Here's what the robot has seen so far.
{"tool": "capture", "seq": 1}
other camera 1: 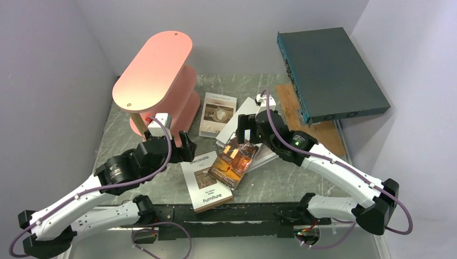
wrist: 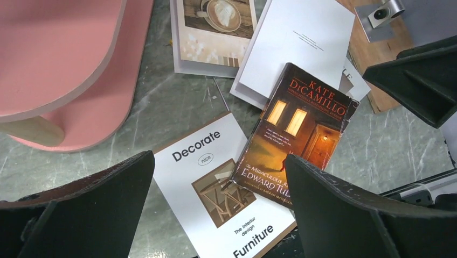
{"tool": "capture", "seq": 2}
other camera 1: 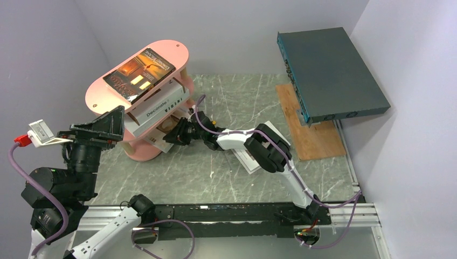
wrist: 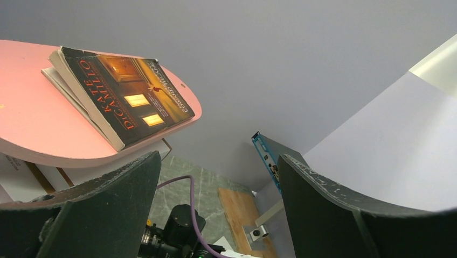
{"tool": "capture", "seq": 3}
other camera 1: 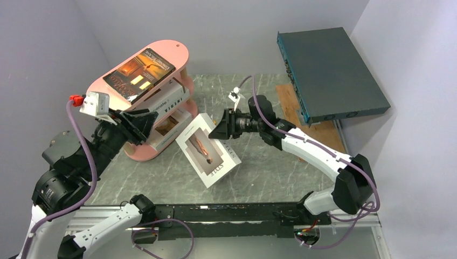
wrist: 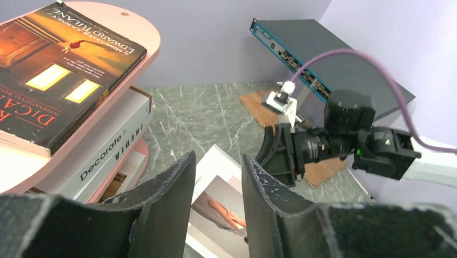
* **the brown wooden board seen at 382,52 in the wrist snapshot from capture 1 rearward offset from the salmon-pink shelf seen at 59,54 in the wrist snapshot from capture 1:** 394 millimetres
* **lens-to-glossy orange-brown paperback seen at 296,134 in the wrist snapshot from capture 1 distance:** 355 millimetres
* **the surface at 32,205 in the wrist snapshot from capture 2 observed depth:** 60 millimetres
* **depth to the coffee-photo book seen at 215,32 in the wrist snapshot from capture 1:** 392 millimetres
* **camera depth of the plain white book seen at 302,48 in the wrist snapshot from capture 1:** 402 millimetres
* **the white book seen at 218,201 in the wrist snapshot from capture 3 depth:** 391 millimetres
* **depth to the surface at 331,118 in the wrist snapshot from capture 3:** 368 millimetres
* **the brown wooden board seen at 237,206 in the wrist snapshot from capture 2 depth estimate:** 1003 millimetres
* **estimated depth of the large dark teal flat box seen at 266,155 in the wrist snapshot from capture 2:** 832 millimetres
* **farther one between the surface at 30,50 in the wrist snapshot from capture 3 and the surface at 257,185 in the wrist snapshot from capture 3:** the surface at 30,50 in the wrist snapshot from capture 3
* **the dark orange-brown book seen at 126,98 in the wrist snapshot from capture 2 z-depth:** 302 millimetres
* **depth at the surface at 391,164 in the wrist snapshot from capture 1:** 525 millimetres
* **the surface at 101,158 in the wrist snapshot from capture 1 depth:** 351 millimetres
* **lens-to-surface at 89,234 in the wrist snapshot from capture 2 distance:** 75 millimetres
